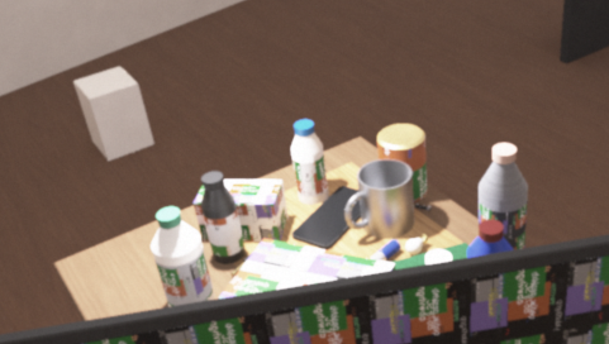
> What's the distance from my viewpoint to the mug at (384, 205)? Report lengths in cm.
Roughly 112.7 cm.
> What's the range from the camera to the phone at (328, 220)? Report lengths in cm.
About 120.2 cm.
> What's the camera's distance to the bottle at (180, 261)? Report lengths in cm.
The depth is 102.2 cm.
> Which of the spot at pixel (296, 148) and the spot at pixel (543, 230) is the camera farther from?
The spot at pixel (543, 230), it's more distant.
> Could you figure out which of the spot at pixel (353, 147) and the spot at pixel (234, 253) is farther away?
I think the spot at pixel (353, 147).
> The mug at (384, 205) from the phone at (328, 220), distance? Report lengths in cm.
It comes to 11.2 cm.
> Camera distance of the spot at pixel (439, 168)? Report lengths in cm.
The spot at pixel (439, 168) sits about 292.3 cm away.
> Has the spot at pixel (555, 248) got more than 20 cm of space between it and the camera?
Yep
